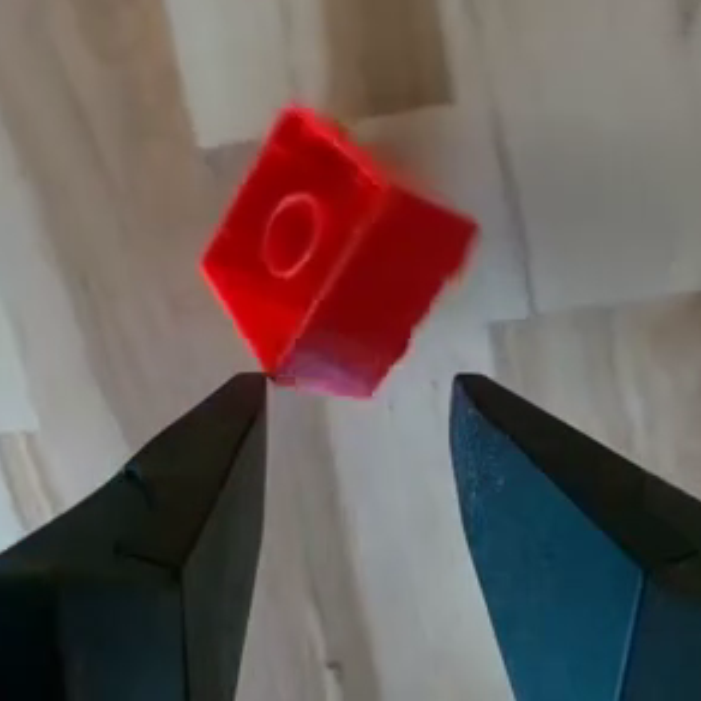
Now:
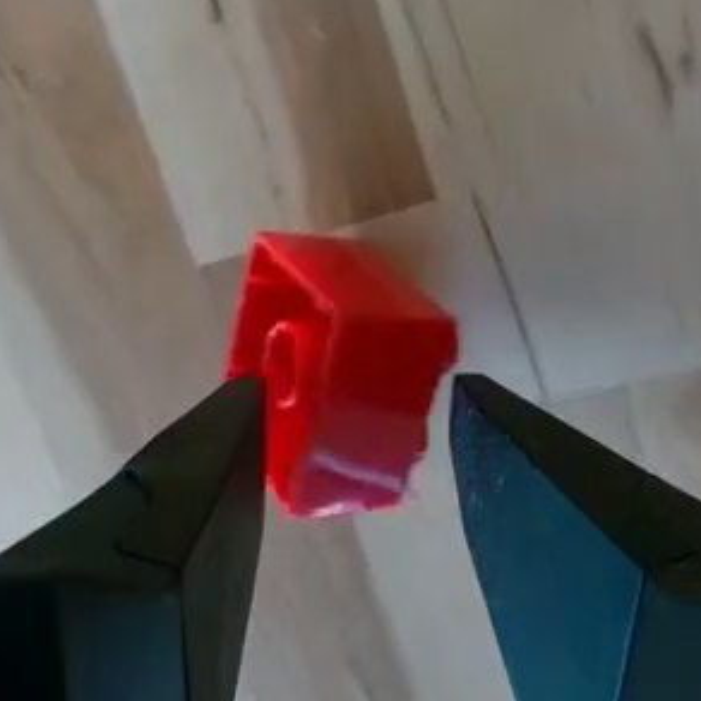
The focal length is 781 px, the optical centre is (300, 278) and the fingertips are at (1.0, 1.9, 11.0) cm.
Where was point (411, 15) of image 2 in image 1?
out of view
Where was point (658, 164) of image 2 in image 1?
[670, 91]
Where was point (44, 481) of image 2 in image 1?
[7, 370]
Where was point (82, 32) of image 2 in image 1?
out of view
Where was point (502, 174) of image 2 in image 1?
[522, 86]
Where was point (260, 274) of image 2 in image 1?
[278, 150]
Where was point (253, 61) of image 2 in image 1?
out of view
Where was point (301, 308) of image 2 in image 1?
[324, 178]
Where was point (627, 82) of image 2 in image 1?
[651, 6]
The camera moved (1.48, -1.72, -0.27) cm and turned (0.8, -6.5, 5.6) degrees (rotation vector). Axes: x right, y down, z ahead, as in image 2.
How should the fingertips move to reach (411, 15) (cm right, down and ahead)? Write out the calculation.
In image 1: out of view, so can't triangulate
Depth: about 12.2 cm
Right of the camera = (x - centre x) * depth / focal length = (411 - 300) * 12.2 / 781 = 1.7 cm
Down from the camera = (y - centre y) * depth / focal length = (15 - 278) * 12.2 / 781 = -4.1 cm
Offset = (right, down, depth) - fingertips = (1.7, -4.1, 12.2) - (1.0, 1.9, 11.0) = (0.7, -6.0, 1.2) cm
Between the fingers? no
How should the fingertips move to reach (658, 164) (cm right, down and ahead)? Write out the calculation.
In image 1: (670, 91)
Lens distortion: small
Corrected for the turn = (670, 91) rotated by (-0.8, 6.5, -5.6) degrees = (762, 50)
Parallax in y = 50 - 164 = -114 px
Pixels from centre = 50 - 278 = -228 px
Depth = (focal length * move down - pixels from centre * move ahead) / parallax = (781 * (-1.72) - (-228) * (-0.27)) / (-114) = (-1343.32 - 61.56) / (-114) = -1404.88 / (-114) = 12.3 cm
Right of the camera = (x - centre x) * depth / focal length = (658 - 300) * 12.3 / 781 = 5.6 cm
Down from the camera = (y - centre y) * depth / focal length = (164 - 278) * 12.3 / 781 = -1.8 cm
Offset = (right, down, depth) - fingertips = (5.6, -1.8, 12.3) - (1.0, 1.9, 11.0) = (4.6, -3.7, 1.3) cm
Between the fingers? no
